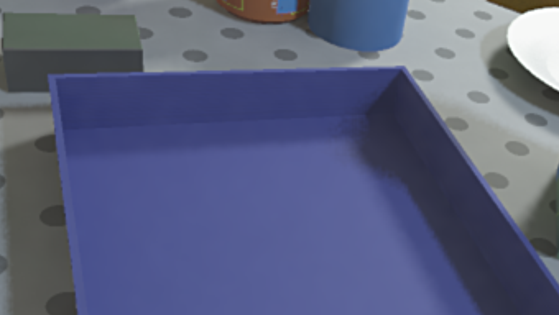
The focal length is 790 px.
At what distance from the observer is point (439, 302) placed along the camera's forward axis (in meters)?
0.401

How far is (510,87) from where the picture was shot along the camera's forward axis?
0.602 m

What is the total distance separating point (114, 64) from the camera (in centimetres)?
52.7

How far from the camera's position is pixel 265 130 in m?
0.515

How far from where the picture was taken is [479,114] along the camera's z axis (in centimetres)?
56.5

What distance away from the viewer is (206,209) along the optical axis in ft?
1.466
